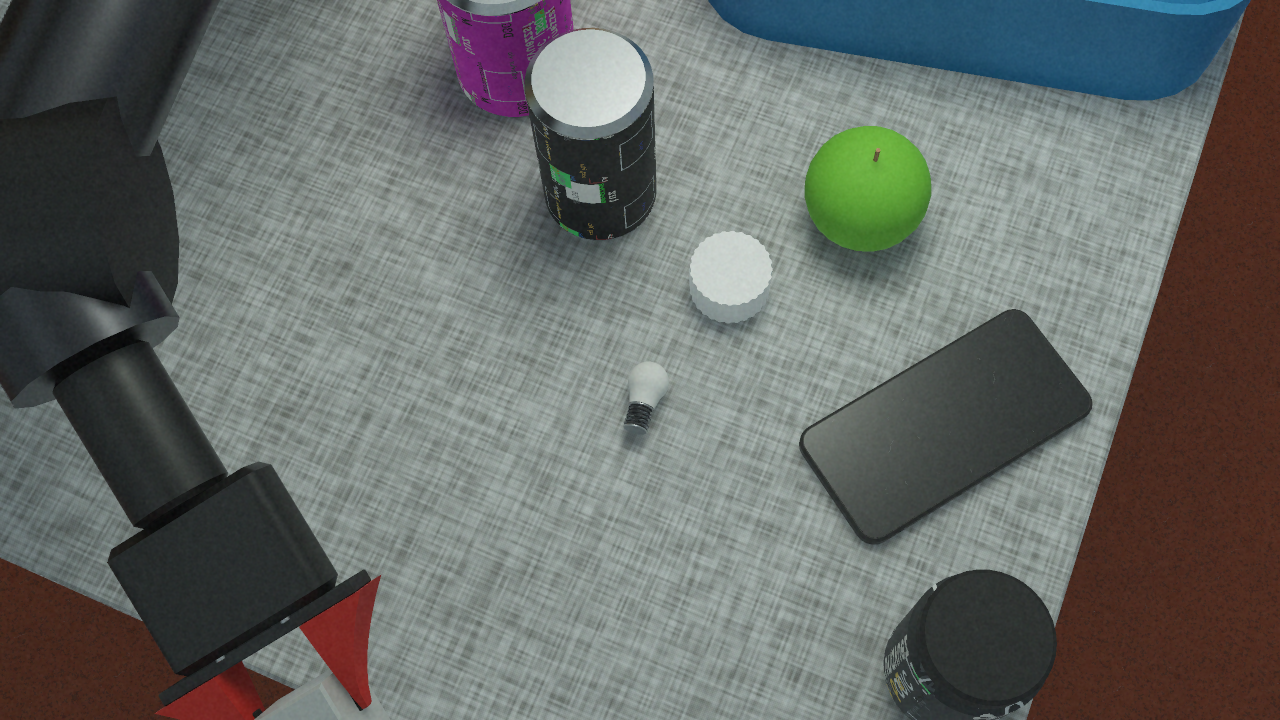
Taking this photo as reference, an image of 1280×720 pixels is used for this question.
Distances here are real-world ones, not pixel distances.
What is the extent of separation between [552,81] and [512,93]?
0.110m

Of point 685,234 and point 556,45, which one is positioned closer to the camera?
point 556,45

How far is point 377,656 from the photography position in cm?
69.6

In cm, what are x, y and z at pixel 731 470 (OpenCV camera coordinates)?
(5.0, 6.0, 72.9)

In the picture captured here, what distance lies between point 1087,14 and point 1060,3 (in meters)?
0.017

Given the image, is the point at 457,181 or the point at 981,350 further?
the point at 457,181

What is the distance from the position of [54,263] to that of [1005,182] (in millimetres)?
520

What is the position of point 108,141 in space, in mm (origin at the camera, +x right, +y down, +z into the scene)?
(-218, -90, 551)

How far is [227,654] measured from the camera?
1.870ft

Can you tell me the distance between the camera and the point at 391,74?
2.715 ft

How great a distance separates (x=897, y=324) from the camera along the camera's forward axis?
75.8cm

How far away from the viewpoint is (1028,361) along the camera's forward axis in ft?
2.424

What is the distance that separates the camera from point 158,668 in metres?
1.620

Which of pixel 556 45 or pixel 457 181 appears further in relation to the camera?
pixel 457 181

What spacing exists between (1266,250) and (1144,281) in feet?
3.825

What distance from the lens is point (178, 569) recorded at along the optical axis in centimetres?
56.7

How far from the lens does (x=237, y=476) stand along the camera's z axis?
0.562 metres
